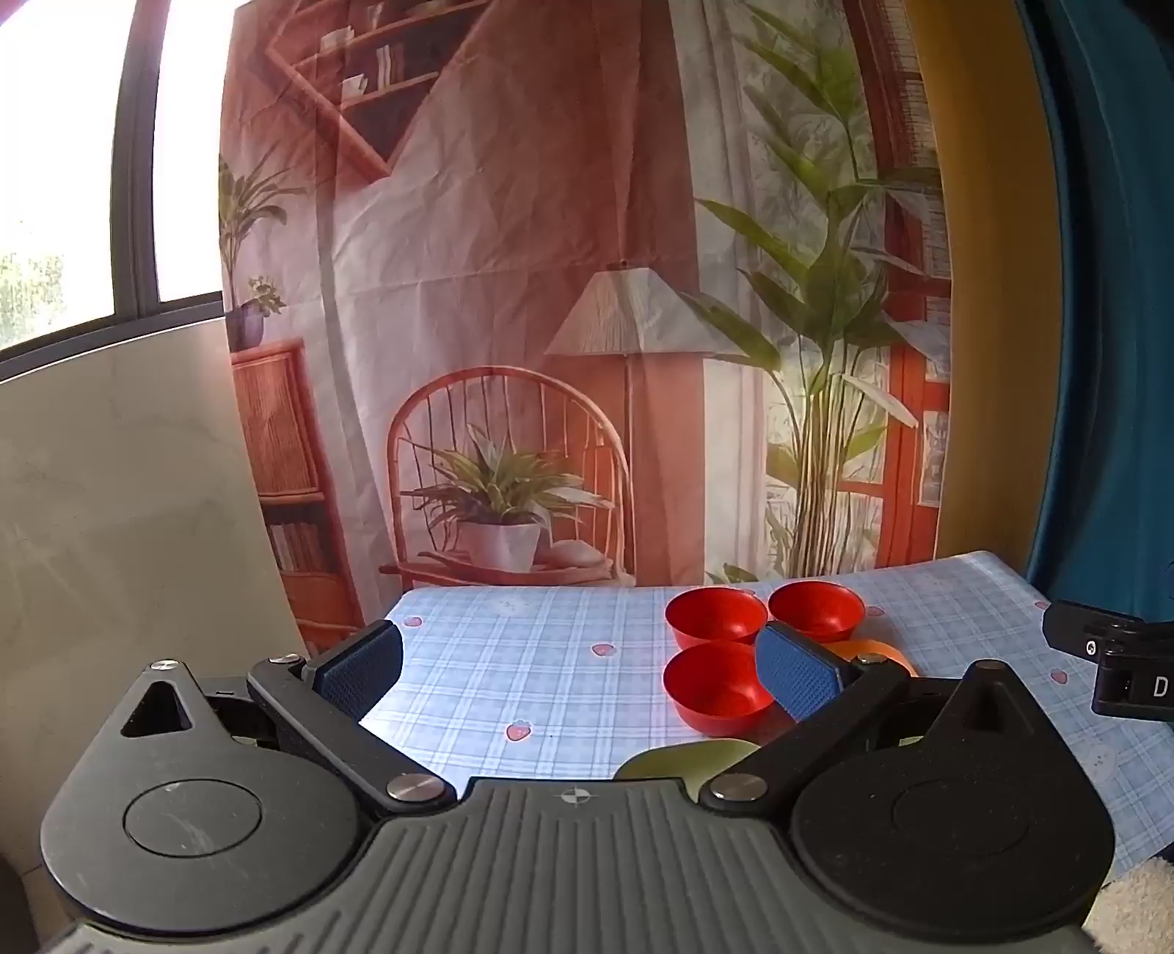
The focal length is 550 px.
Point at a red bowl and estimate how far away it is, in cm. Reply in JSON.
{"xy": [706, 614], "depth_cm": 67.0}
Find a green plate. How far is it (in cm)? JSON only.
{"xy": [703, 759], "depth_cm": 43.8}
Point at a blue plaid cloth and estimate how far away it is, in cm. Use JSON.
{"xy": [519, 680], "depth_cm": 62.8}
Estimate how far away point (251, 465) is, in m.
1.10
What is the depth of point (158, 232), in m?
1.04
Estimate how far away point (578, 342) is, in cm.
82.9
